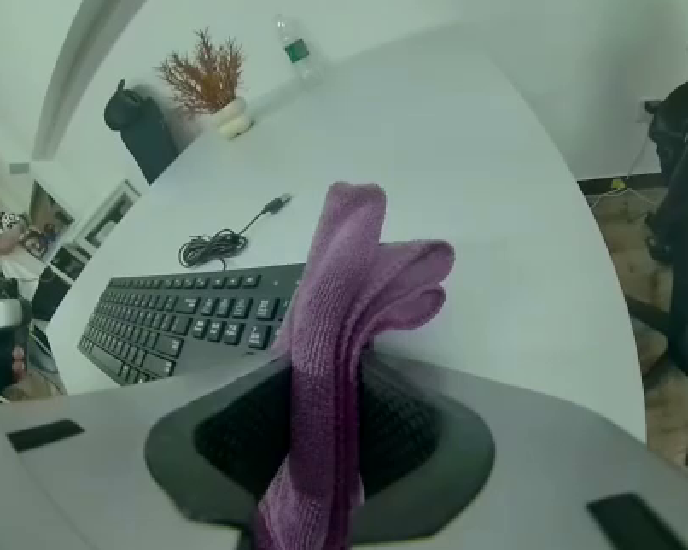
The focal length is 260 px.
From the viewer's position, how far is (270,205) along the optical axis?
0.872 ft

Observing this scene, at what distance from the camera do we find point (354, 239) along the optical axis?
4.08 inches

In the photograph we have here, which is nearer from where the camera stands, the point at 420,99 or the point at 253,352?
the point at 253,352

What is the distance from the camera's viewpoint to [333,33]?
56.6 cm

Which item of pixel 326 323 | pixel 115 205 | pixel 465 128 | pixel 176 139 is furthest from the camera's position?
pixel 115 205

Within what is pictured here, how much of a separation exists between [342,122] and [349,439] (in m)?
0.38

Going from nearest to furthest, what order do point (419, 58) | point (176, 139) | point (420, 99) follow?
1. point (420, 99)
2. point (419, 58)
3. point (176, 139)

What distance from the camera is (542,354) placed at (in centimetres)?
11.1

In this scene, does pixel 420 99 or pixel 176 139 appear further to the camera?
pixel 176 139

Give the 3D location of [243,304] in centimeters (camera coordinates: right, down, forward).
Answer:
(-7.1, 2.3, 17.8)

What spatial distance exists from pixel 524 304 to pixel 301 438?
12.4 cm

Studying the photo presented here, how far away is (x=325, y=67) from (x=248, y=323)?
828mm

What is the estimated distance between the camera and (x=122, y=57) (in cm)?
64.4

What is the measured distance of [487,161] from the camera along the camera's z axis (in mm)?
187

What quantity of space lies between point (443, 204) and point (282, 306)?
136 millimetres

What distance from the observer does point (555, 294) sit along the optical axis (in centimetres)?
12.1

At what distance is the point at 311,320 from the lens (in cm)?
9.9

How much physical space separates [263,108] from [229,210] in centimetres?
49.5

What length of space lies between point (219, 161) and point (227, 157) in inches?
1.20

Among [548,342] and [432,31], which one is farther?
[432,31]

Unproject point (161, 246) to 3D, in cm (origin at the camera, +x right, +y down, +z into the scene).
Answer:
(-28.2, -3.4, 34.6)

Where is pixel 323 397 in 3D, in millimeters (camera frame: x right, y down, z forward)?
(-7, 45, 94)

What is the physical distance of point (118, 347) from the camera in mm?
223
